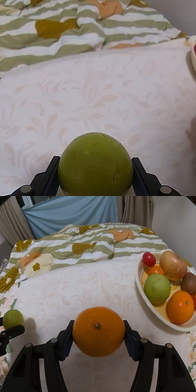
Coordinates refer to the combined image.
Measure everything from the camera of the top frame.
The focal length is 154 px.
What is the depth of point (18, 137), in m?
0.16
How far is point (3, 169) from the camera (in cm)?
14.2
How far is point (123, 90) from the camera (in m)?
0.21
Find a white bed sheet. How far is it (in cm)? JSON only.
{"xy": [87, 93], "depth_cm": 19.8}
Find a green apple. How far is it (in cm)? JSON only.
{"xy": [95, 168], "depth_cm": 8.6}
